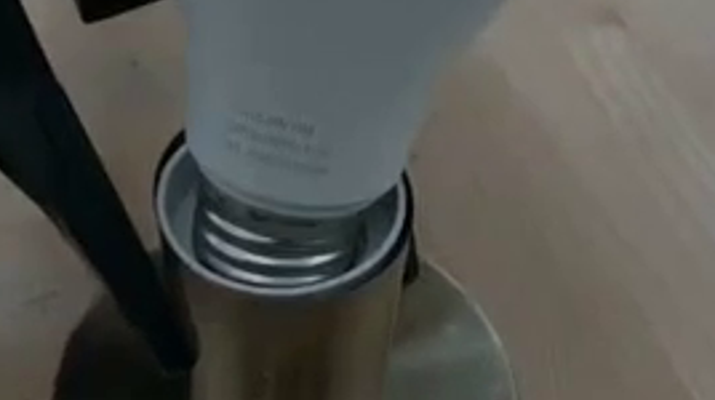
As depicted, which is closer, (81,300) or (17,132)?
(17,132)

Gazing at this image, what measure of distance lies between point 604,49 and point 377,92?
0.19 meters

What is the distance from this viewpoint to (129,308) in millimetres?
144

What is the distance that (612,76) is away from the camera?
27.7 cm

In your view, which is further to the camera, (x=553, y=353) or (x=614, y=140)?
(x=614, y=140)

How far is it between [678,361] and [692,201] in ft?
0.17

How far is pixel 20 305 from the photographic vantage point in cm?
20.4

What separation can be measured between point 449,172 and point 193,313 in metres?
0.12

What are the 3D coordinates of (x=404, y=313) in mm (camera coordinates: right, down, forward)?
(10, 26, 204)

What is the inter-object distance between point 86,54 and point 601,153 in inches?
6.07

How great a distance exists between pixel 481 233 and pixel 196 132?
0.410ft

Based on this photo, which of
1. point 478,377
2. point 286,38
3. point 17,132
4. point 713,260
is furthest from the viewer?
point 713,260

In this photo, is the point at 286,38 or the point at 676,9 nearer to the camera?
the point at 286,38

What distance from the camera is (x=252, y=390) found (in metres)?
0.15

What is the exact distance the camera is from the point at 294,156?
0.374 feet

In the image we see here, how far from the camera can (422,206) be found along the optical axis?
23.8cm

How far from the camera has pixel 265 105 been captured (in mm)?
109

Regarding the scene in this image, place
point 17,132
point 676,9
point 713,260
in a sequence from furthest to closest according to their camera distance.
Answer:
point 676,9, point 713,260, point 17,132

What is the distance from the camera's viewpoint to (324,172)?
0.381 feet

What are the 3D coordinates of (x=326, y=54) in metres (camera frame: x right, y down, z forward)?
(-0.004, -0.016, 0.102)

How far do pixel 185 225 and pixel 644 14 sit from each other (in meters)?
0.21

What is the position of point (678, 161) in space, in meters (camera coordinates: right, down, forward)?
(0.084, -0.009, 0.255)

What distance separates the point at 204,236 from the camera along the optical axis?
0.13 metres
